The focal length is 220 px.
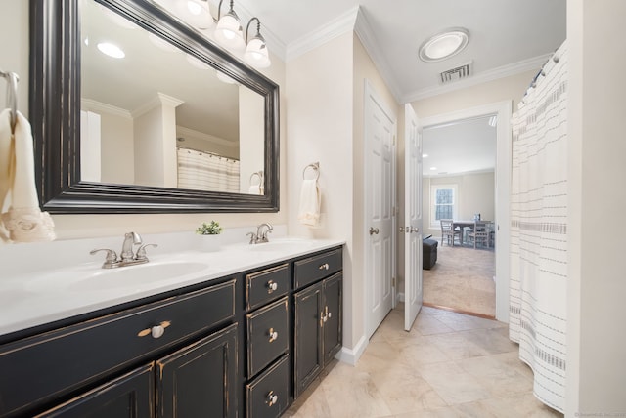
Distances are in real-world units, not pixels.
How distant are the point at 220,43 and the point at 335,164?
106 cm

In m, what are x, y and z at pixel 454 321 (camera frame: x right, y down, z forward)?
(1.40, 1.12, 2.17)

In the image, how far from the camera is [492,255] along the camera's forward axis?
5.34m

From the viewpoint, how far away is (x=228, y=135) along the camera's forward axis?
1.47 m

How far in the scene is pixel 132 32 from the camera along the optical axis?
3.49ft

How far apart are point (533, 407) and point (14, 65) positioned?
9.29 feet

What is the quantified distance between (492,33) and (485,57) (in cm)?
30

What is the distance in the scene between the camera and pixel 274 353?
1029 millimetres

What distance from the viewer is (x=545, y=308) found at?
126 cm

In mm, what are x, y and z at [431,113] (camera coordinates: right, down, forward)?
(1386, -1112, 2555)

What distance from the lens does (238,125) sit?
1.54 meters

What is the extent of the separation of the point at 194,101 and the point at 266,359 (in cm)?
146

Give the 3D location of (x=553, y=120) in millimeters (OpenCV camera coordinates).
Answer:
(1392, -513, 1270)

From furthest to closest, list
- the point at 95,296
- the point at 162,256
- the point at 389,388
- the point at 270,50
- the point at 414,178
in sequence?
the point at 414,178, the point at 270,50, the point at 389,388, the point at 162,256, the point at 95,296

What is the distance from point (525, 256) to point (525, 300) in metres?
0.31

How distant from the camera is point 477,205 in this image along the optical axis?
7887mm

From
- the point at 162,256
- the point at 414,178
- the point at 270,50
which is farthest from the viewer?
the point at 414,178

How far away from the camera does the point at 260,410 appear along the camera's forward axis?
956 millimetres

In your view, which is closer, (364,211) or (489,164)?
(364,211)

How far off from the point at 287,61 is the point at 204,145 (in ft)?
3.63

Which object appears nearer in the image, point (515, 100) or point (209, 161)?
point (209, 161)

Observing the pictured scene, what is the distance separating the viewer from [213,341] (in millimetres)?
773

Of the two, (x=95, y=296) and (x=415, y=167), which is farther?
(x=415, y=167)
